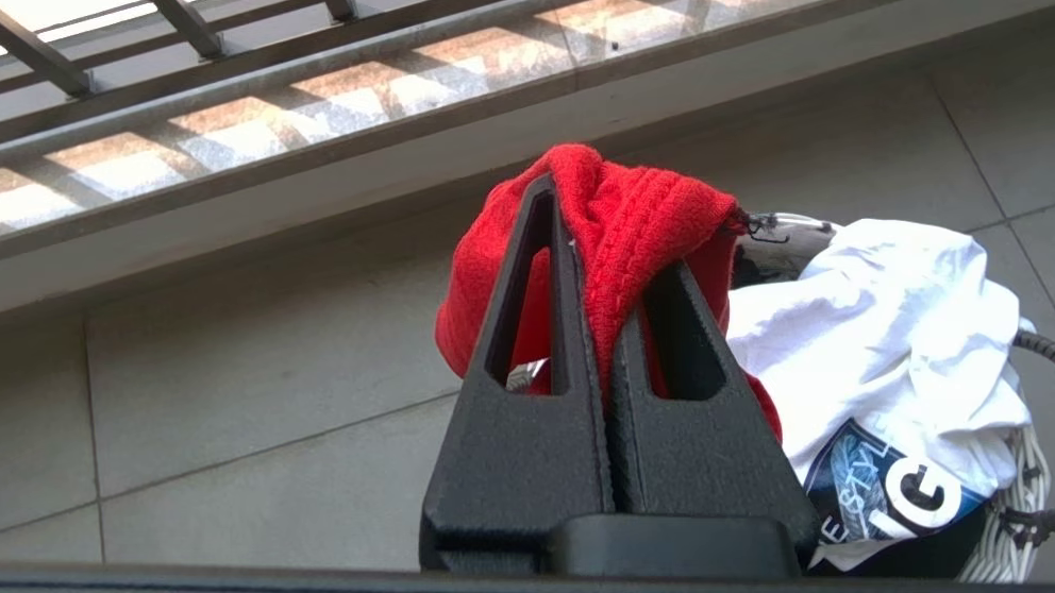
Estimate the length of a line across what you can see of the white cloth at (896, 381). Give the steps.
Physical size: about 21.2 cm
Edge pixels: (837, 234), (953, 520)
Apparent size = sqrt((953 - 837)^2 + (520 - 234)^2) = 309 px
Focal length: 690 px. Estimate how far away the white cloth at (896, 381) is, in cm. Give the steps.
Distance from the camera = focal length * physical size / apparent size = 690 * 21.2 / 309 = 47.3 cm
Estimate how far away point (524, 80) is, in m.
0.670
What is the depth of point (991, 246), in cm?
86.8
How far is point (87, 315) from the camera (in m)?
0.899
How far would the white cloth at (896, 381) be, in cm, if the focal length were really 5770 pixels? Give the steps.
Distance from the camera = focal length * physical size / apparent size = 5770 * 21.2 / 309 = 395.9 cm
